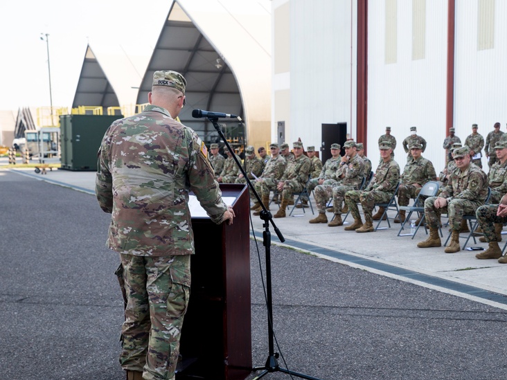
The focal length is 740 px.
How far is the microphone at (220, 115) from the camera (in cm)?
408.6
